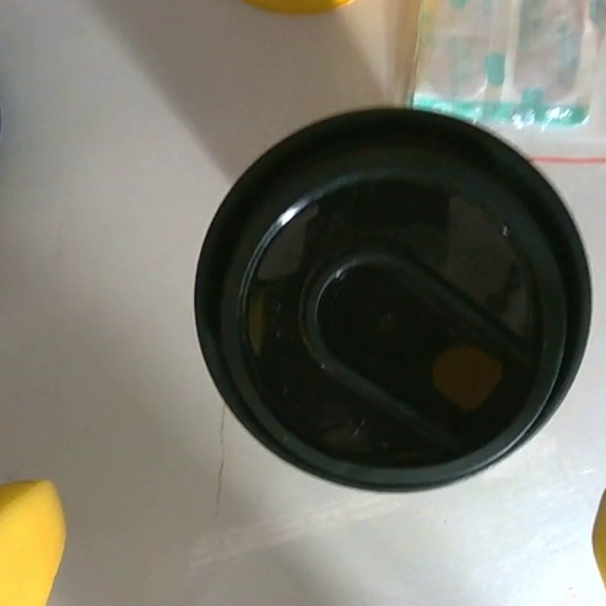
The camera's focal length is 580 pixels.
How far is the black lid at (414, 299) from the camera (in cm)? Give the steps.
Actual size ≈ 8.5 cm
Opposite edges: (196, 299), (589, 299)
Size in pixels = 589 - 196 = 393 px
Distance = focal length · actual size / size in pixels = 580 · 8.5 / 393 = 12.5 cm
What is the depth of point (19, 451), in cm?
27.0
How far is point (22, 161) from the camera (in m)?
0.240
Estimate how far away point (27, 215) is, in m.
0.245
